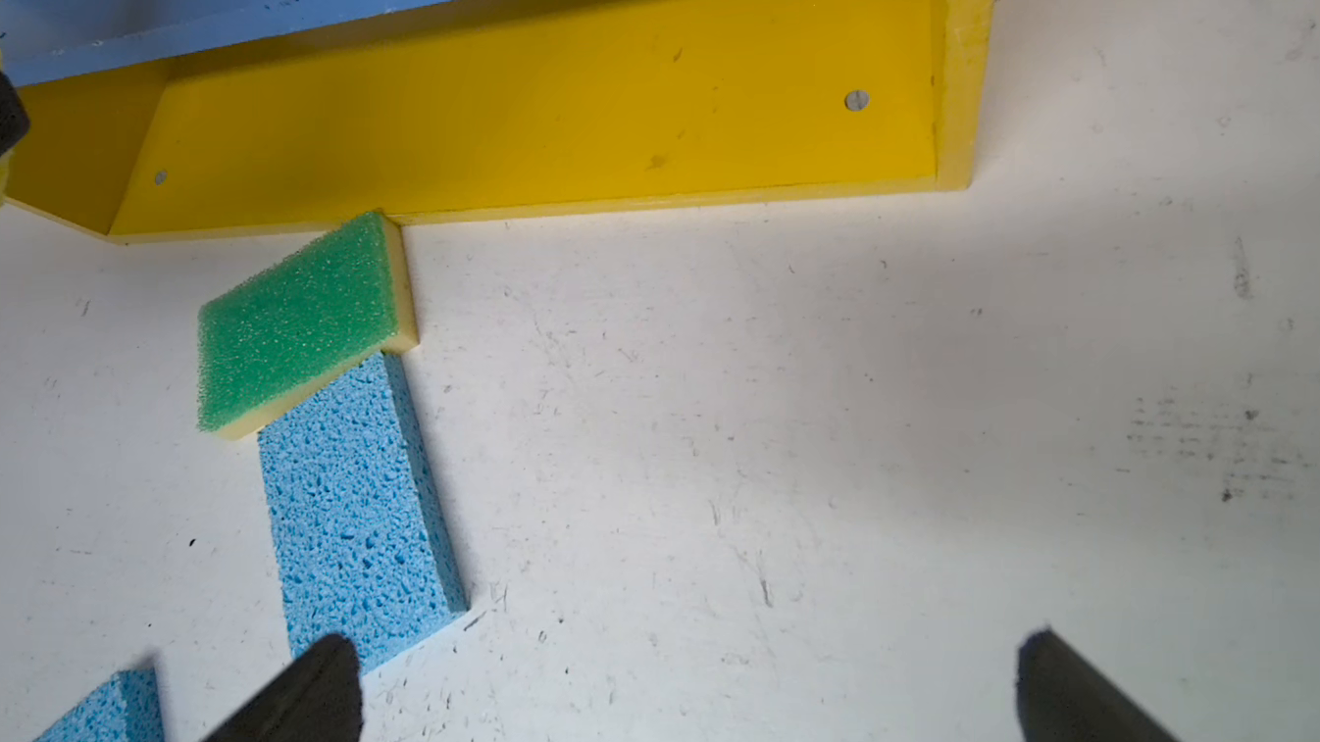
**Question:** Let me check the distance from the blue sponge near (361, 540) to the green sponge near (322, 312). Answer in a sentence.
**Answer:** The distance of the blue sponge near (361, 540) from the green sponge near (322, 312) is about 4.2 inches.

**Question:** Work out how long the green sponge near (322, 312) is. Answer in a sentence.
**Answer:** Judging from the image, the green sponge near (322, 312) is about 4.7 inches long.

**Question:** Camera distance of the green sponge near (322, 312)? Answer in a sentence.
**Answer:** The image puts the green sponge near (322, 312) at a depth of 12.7 inches.

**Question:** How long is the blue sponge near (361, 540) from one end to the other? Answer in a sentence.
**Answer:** In the real world, the longest dimension of the blue sponge near (361, 540) is about 4.6 inches.

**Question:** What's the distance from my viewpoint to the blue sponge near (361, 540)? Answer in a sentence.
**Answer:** Looking through the camera, the blue sponge near (361, 540) is about 11.1 inches away.

